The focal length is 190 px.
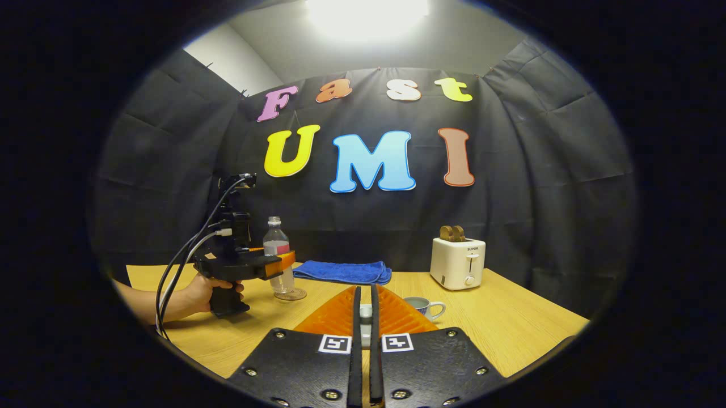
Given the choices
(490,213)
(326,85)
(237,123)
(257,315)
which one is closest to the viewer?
(257,315)

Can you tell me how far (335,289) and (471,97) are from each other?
1233 millimetres

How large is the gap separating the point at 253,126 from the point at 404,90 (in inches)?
34.51

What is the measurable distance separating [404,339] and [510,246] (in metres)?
0.779

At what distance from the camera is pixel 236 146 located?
755 millimetres

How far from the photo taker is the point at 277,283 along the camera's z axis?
34.3 cm

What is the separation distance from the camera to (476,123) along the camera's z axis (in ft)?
2.234

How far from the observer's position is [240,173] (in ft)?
2.451

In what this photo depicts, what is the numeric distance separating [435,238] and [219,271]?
2.055ft

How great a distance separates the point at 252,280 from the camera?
18.78 inches

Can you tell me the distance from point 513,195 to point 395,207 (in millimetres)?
537

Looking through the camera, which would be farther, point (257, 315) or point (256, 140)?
point (256, 140)

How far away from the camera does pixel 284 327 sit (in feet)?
0.841

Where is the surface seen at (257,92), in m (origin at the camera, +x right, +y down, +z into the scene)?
(-0.789, -0.983, 0.896)

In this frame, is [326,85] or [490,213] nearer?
[490,213]

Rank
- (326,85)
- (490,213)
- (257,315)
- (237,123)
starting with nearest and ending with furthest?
(257,315) < (490,213) < (237,123) < (326,85)

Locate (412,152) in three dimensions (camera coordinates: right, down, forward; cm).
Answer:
(20.5, -26.6, 70.8)

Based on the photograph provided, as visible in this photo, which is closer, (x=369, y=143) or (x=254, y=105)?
(x=369, y=143)

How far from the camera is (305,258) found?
2.436 ft

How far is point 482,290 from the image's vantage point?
39.9cm

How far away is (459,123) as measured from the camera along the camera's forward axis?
69.4 centimetres

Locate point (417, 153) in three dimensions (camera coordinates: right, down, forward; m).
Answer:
(0.229, -0.263, 0.705)

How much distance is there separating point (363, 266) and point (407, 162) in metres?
0.503
